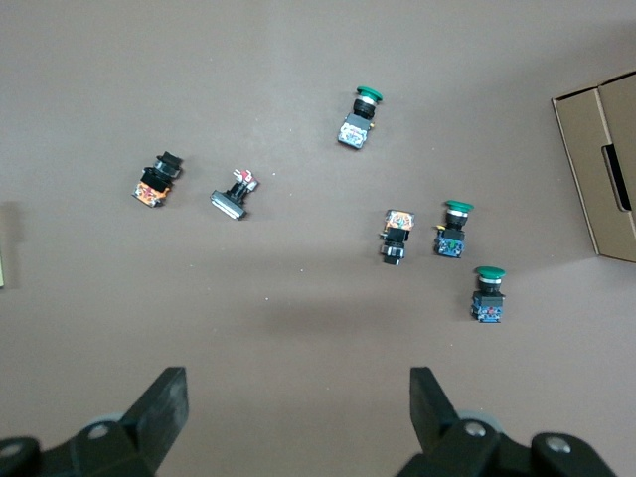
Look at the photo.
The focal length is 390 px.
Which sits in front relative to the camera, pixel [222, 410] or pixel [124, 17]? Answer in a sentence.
Pixel [124, 17] sits closer.
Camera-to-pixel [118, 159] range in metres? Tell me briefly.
Somewhere near 0.541 m.
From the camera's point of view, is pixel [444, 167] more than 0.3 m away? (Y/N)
Y.
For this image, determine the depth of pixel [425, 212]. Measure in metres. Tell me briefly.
Somewhere near 0.559 m.
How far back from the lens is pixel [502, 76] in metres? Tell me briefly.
Somewhere near 0.535 m.
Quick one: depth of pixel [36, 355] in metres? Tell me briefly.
0.581 m from the camera.
